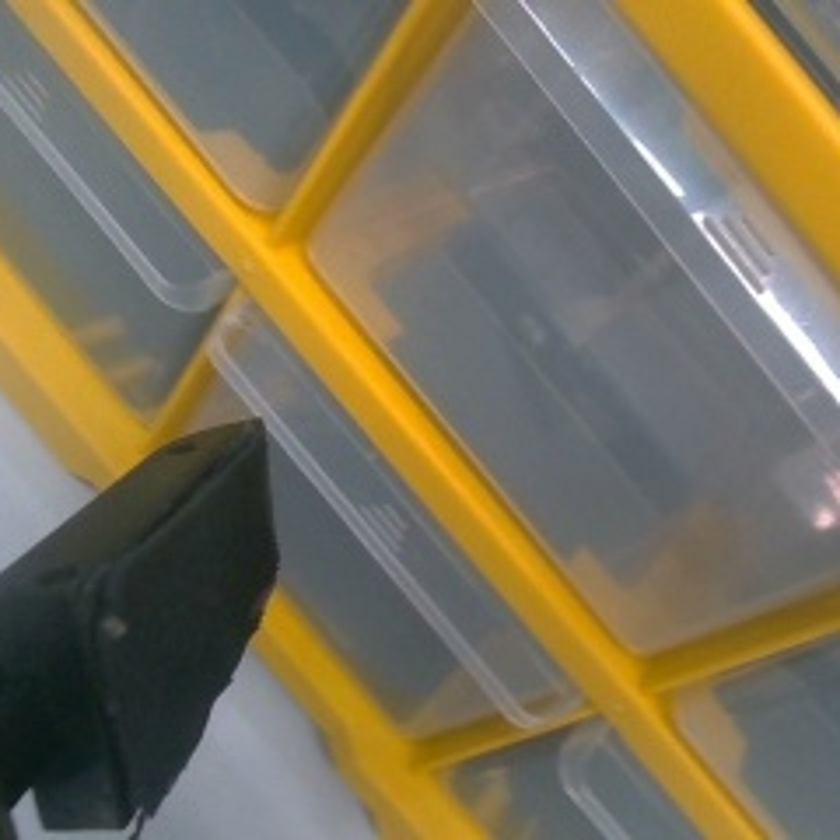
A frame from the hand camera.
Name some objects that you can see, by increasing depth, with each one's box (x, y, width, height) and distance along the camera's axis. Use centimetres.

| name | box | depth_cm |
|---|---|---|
| clear plastic drawer | [80, 0, 326, 210] | 14.4 |
| clear plastic drawer | [452, 721, 248, 119] | 17.2 |
| clear plastic drawer | [210, 304, 371, 431] | 19.0 |

